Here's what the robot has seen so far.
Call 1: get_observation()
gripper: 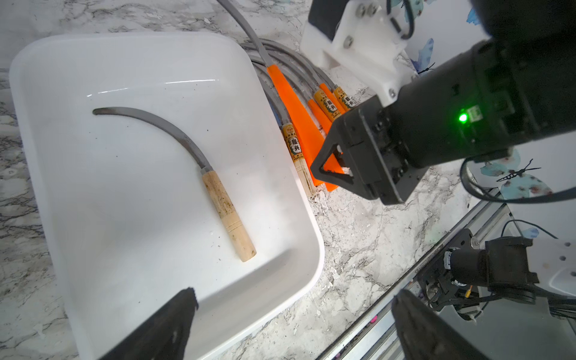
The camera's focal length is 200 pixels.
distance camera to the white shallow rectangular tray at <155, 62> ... 0.282 meters
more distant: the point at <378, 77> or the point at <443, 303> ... the point at <443, 303>
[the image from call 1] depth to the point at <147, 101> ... 0.299 meters
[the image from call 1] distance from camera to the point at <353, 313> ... 0.333 meters
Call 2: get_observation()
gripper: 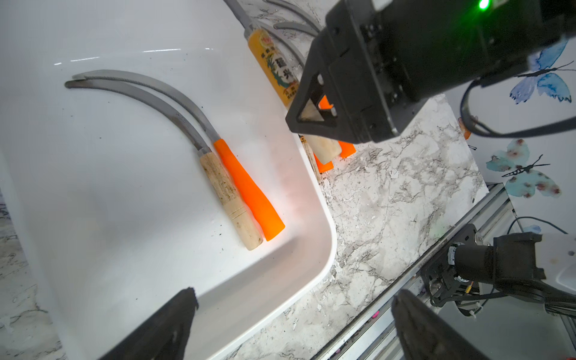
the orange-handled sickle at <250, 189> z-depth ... 0.276 meters
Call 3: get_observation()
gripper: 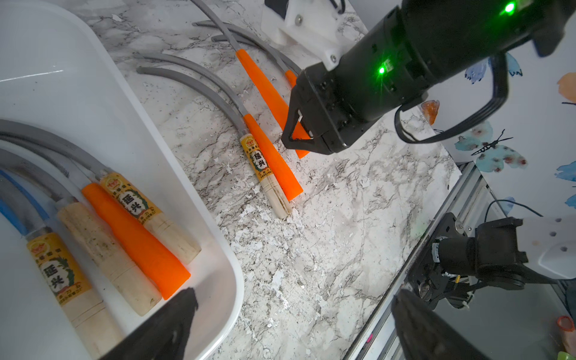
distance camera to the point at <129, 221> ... 0.212 meters
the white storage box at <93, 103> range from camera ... 0.249 meters
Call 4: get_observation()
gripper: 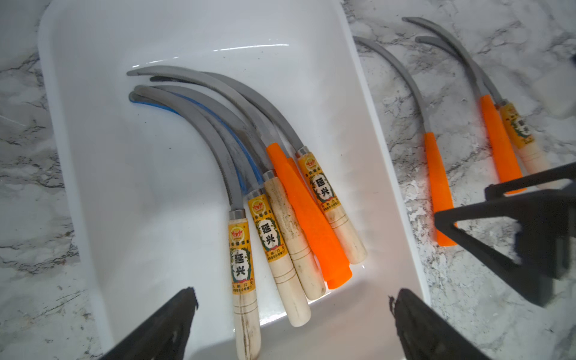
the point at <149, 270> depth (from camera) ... 0.199 meters
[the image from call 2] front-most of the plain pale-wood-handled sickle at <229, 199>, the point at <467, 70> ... the point at <467, 70>
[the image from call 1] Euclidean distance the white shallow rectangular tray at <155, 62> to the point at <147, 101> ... 0.053 meters
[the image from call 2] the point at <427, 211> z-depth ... 0.421 meters
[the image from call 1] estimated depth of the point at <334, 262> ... 0.344 meters
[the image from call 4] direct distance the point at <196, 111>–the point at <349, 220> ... 0.201 meters
